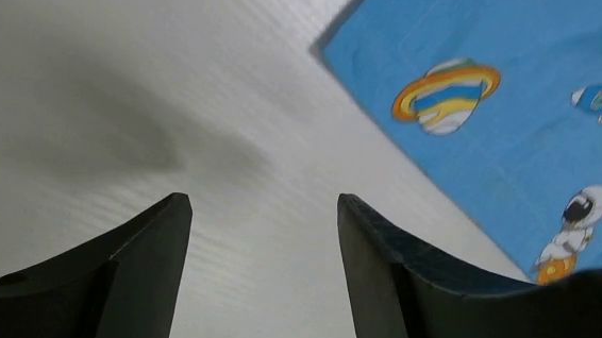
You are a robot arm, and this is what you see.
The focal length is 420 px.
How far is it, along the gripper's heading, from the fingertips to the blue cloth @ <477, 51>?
roughly 7.1 cm
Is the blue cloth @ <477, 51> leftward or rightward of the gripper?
right
